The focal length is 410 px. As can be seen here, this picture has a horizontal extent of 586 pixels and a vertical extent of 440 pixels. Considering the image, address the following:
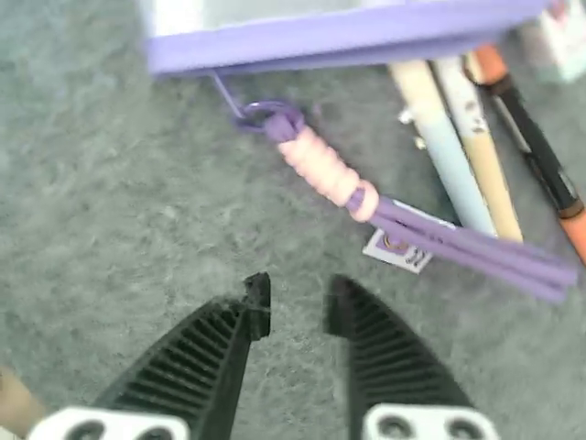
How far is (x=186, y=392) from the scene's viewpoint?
85mm

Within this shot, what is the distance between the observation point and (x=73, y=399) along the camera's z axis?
0.179 m

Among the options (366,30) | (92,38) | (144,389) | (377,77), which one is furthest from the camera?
(377,77)

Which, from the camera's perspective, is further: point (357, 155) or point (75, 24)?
point (357, 155)

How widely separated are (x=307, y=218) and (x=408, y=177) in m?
0.047

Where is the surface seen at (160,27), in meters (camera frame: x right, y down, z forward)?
(-0.048, -0.066, 0.143)

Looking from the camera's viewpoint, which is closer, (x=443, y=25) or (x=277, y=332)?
(x=443, y=25)

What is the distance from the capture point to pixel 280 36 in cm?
12.0

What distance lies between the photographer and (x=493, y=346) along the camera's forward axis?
211mm

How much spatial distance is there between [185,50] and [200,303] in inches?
4.01

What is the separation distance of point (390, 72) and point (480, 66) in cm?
3.4

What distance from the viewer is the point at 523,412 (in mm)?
228

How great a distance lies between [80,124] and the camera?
14.8cm

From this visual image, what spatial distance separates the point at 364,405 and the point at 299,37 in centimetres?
9.9

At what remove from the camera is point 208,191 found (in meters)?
0.163

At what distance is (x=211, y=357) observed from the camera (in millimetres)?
95

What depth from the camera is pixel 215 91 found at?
0.153 metres

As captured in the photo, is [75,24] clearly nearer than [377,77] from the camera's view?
Yes

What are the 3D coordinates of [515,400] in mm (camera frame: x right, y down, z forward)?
(116, 97, 224)

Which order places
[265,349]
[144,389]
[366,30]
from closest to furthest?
[144,389] < [366,30] < [265,349]

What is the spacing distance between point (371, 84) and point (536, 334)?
0.154m

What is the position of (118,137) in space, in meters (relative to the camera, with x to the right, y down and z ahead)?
(-0.067, -0.030, 0.151)
